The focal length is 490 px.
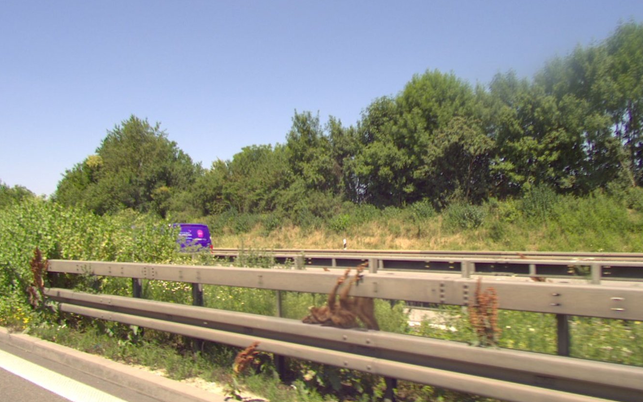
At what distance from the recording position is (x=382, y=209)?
35426 millimetres

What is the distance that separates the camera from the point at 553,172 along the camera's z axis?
28.1 metres

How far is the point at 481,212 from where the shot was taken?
93.1 feet

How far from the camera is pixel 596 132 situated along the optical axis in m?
25.8

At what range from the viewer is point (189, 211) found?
49345mm

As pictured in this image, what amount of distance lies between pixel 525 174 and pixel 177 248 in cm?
2556

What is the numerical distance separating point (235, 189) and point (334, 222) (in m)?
14.0

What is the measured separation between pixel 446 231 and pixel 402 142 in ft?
24.7

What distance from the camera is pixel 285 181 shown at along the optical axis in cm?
4200

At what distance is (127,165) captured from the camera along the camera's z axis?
209 ft

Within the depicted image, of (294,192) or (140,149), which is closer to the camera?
(294,192)

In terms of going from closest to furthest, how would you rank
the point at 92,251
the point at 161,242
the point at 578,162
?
the point at 92,251 → the point at 161,242 → the point at 578,162

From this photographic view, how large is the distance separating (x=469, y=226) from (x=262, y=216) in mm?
19130

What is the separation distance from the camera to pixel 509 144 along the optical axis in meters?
28.7

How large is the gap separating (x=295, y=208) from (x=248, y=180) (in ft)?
30.1

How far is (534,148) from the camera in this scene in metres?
28.3

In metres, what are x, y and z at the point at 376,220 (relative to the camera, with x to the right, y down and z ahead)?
(3.75, 1.33, 33.31)

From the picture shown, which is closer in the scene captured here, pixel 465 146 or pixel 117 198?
pixel 465 146

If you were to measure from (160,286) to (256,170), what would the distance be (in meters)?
37.4

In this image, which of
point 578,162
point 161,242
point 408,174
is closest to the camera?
point 161,242

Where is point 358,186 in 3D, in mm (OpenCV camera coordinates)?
(2847, -1085, 37796)

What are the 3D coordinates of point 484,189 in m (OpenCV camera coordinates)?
(10.05, -0.68, 30.30)

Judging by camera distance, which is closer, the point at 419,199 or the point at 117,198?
the point at 419,199
